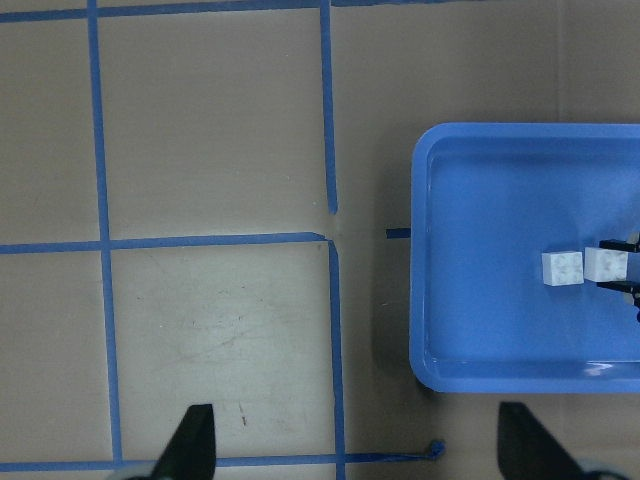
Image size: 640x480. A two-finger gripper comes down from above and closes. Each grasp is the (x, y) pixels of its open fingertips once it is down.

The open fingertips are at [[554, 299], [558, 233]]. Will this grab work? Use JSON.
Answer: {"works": true}

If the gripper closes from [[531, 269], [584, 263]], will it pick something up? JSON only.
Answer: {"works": false, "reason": "blocked"}

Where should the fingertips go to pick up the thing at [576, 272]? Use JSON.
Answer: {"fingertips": [[557, 241], [557, 292]]}

